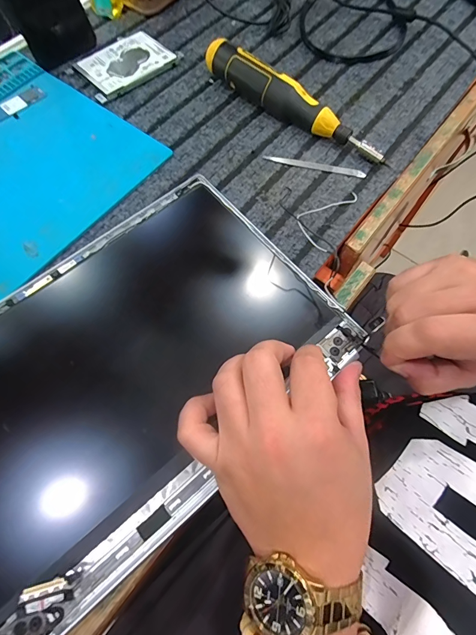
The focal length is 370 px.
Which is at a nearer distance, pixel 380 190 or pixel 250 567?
pixel 250 567

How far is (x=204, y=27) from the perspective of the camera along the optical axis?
456 mm

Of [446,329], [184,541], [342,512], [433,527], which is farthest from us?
[184,541]

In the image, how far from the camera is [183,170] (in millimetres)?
366

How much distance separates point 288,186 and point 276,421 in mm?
242

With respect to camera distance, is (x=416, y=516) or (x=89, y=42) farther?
(x=89, y=42)

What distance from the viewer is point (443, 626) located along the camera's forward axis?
19.2 cm

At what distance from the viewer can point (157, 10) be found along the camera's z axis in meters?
0.459

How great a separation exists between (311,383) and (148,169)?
0.271 metres

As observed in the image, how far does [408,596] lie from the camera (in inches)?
8.79

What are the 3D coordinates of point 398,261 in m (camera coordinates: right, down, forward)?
(0.542, -0.187, 1.234)

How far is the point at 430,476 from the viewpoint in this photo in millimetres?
286

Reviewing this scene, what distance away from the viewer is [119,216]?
341 millimetres

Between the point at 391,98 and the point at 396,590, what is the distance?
0.460m

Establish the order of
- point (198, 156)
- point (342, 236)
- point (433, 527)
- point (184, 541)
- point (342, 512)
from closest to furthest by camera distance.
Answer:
1. point (342, 512)
2. point (433, 527)
3. point (342, 236)
4. point (198, 156)
5. point (184, 541)

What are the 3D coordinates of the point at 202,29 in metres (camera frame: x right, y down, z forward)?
(-0.044, -0.357, 0.454)

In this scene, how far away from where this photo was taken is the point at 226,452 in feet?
0.720

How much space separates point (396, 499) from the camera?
0.283 metres

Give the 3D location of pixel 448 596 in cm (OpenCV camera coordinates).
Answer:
(12.5, 16.5, 21.7)

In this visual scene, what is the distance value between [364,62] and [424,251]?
939 millimetres

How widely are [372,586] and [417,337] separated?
0.176 m

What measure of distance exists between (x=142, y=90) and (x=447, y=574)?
508mm

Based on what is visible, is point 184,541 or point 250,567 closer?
point 250,567
